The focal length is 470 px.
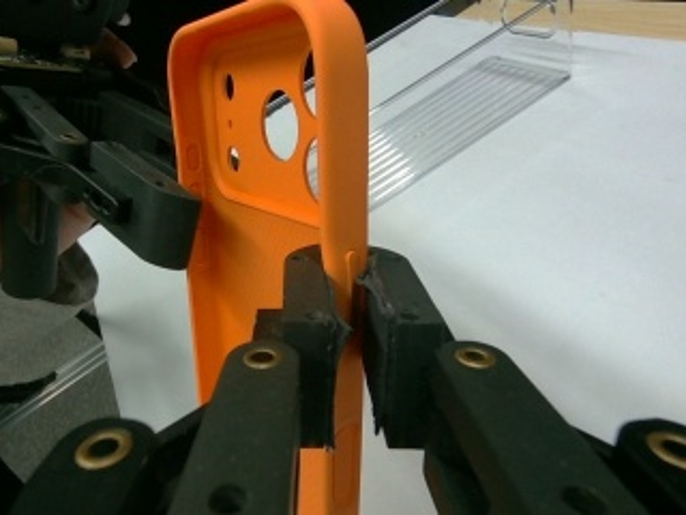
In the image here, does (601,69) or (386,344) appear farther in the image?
(601,69)

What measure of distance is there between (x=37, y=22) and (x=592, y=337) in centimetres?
27.8

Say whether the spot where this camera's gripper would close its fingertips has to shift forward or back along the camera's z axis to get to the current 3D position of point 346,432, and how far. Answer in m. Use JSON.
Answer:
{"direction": "back", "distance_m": 0.020}

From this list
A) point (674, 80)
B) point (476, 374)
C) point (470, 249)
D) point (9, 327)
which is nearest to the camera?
point (476, 374)

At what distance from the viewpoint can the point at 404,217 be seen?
340mm

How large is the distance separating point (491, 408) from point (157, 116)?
0.168 m

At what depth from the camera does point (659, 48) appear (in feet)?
1.260

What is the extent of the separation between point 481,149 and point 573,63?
0.415 ft

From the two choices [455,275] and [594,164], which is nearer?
[455,275]

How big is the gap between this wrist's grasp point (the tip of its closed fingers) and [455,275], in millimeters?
189

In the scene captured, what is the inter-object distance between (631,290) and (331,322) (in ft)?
0.751

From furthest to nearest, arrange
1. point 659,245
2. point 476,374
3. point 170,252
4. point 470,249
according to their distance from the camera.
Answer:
point 470,249 → point 659,245 → point 170,252 → point 476,374

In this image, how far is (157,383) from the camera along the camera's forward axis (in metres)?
0.303

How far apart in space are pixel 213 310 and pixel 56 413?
1454 mm

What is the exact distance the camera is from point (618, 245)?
268mm

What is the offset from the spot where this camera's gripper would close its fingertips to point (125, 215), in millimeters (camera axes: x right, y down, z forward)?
(-61, -18, 14)

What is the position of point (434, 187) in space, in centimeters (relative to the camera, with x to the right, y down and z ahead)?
(6.7, -5.2, 35.3)

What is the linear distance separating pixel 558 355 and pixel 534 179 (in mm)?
137

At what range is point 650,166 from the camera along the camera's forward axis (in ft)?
0.987

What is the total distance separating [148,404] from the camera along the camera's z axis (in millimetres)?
293

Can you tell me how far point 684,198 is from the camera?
0.277m

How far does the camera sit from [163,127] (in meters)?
0.174

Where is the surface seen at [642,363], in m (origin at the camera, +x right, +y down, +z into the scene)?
(0.134, 0.048, 0.220)

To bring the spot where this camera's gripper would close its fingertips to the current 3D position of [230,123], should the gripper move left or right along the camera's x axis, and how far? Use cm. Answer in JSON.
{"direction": "left", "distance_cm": 2.6}

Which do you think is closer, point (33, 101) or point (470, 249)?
point (33, 101)

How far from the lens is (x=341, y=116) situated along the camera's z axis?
2.94 inches

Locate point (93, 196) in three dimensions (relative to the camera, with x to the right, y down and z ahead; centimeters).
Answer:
(-7.3, -1.8, 13.0)
